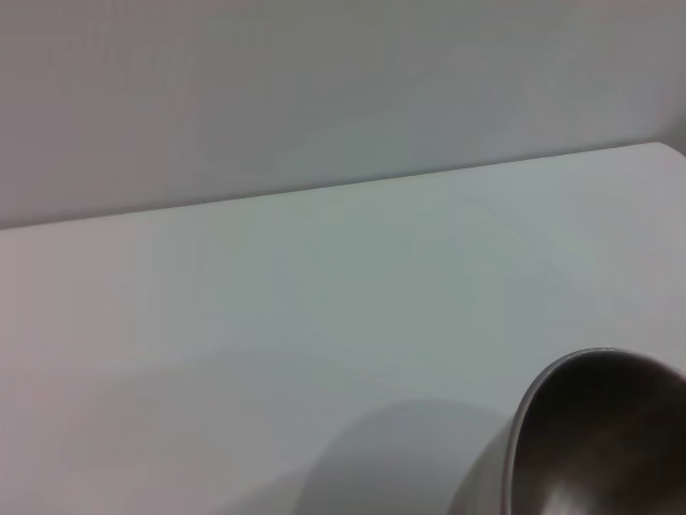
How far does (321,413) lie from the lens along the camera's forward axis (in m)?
0.331

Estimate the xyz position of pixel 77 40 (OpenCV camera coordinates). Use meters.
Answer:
(-0.112, -0.095, 0.285)

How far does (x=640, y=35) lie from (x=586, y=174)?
0.429ft

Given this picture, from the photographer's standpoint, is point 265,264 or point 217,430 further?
point 265,264

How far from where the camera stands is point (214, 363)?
0.331 meters

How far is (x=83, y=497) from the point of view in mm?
266

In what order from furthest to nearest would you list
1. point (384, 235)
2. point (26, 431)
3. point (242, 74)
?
point (384, 235), point (242, 74), point (26, 431)

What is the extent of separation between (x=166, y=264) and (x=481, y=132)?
268mm

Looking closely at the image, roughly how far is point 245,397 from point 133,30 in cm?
17.9

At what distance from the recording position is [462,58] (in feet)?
1.378

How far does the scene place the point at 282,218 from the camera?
426 millimetres

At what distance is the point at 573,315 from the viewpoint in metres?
0.441

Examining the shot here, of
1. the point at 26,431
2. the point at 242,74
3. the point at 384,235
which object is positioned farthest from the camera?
the point at 384,235

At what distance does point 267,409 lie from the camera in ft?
1.058

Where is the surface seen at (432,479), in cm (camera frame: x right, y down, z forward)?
(4.8, 10.8, 32.4)

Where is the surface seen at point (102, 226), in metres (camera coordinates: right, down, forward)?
(-0.130, -0.019, 0.366)

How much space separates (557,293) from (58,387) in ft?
1.053

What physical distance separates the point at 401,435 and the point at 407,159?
0.225m

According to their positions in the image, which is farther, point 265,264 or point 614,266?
point 614,266

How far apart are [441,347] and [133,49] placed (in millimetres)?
234

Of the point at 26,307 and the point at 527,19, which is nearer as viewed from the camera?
the point at 26,307

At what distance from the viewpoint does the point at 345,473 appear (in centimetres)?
31.2

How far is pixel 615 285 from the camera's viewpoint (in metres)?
0.480
